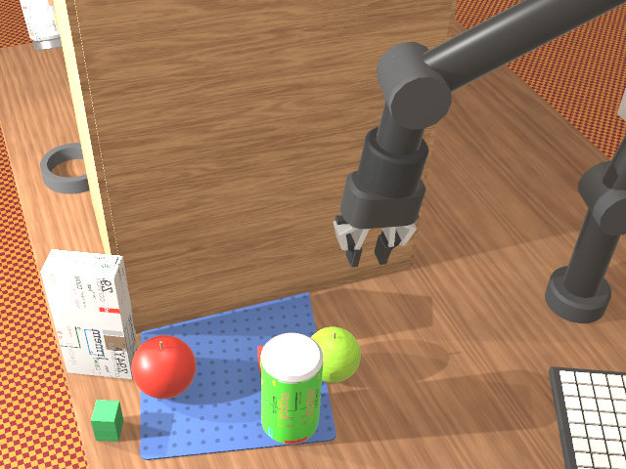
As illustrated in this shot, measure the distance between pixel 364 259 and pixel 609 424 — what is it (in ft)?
1.188

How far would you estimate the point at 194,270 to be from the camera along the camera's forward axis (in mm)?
1000

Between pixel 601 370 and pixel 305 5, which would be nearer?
pixel 305 5

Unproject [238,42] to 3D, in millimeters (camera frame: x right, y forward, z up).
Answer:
(-74, 814, 190)

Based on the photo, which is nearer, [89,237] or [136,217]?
[136,217]

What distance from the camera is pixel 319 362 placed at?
2.827 feet

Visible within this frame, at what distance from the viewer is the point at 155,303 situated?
1.014m

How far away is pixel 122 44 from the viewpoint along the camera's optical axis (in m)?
0.772

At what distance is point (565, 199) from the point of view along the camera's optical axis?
1.266 m

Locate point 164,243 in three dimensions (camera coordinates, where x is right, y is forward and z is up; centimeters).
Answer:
(-17.2, 95.5, -1.1)

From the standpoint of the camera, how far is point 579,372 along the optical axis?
99.9 cm

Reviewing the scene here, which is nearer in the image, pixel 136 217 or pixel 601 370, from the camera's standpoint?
pixel 136 217

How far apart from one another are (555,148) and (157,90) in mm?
778

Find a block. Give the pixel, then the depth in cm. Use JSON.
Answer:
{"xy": [107, 420], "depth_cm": 89.8}

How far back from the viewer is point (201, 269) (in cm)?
100.4

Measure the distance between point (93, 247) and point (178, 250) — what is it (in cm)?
23.4

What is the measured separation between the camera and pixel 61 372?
6.568 feet

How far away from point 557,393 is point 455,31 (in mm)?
887
